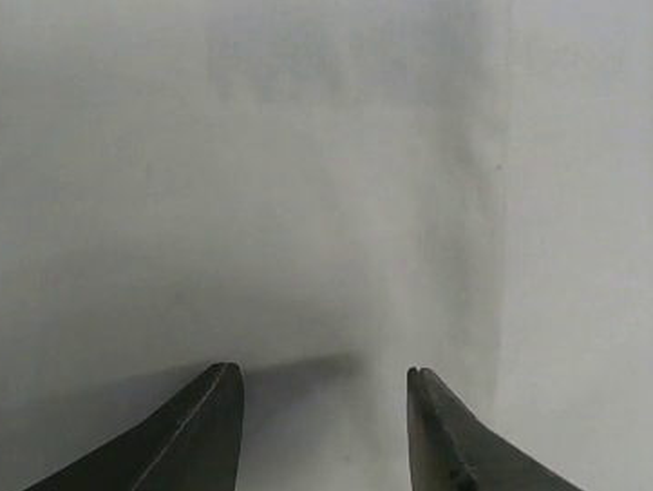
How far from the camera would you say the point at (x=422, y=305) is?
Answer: 6.9in
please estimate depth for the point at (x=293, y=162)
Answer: 5.9in
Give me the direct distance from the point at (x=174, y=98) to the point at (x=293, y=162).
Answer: 1.1in
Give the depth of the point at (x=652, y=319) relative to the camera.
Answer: 8.8in
